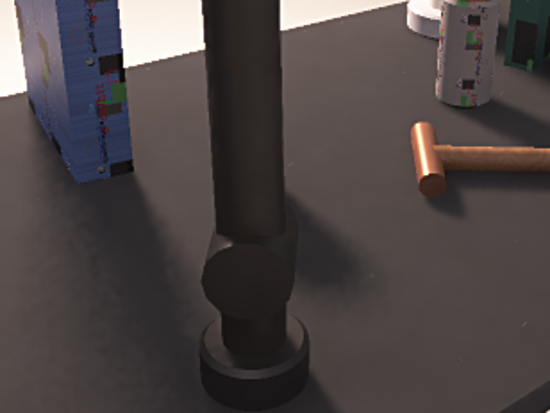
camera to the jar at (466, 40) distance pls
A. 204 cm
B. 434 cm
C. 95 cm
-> C
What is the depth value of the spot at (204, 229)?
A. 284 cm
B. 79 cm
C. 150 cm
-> B
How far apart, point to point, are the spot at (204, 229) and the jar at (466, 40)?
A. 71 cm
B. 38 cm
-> B
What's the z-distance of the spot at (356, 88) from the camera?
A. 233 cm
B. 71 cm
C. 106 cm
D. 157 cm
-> C
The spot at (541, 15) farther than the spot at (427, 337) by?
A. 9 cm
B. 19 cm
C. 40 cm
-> C
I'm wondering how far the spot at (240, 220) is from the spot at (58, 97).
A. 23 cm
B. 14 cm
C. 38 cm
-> C
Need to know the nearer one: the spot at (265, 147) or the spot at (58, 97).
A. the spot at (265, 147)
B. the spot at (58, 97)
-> A
